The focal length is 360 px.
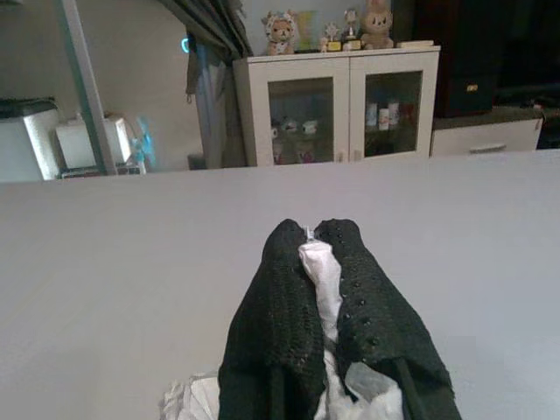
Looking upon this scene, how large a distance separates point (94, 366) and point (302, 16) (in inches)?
49.35

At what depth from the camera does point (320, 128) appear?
117.5 centimetres

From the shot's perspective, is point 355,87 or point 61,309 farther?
point 355,87

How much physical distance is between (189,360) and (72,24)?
1.263m

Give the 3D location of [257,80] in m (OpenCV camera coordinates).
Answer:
(-0.074, -0.370, 1.015)

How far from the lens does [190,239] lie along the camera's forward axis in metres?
0.327

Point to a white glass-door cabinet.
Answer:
(337, 105)

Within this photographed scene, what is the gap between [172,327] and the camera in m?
0.219

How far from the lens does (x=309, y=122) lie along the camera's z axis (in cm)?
116.9

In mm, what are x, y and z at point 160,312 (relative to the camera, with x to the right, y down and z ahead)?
(-81, 68, 233)

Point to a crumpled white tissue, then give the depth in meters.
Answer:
(323, 278), 0.070 meters

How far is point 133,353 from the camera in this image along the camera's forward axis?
203mm

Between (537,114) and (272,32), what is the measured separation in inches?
38.90

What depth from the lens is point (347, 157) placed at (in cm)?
117.3

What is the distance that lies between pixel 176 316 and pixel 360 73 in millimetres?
1027

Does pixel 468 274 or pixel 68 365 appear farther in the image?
pixel 468 274

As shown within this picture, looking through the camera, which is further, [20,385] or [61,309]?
[61,309]

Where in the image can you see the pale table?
(123,254)

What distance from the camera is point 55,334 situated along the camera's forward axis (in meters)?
0.220

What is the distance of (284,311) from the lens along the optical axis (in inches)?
2.49
